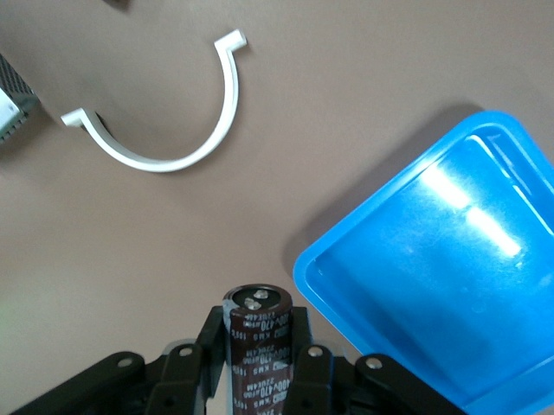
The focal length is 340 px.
Quick one: depth of the point at (x=460, y=352) in centimetres? Round it.
Answer:
40
Estimate depth: the tray at (x=433, y=258). I need it in centimetres. Round it.
Answer:
37
I'd like the distance from the camera to the electrolytic capacitor at (x=258, y=333). I need it in centimetres. Round it.
Answer:
13
Quick one: the point at (x=248, y=96) or the point at (x=344, y=376), which is farther out from the camera?
Answer:
point at (x=248, y=96)
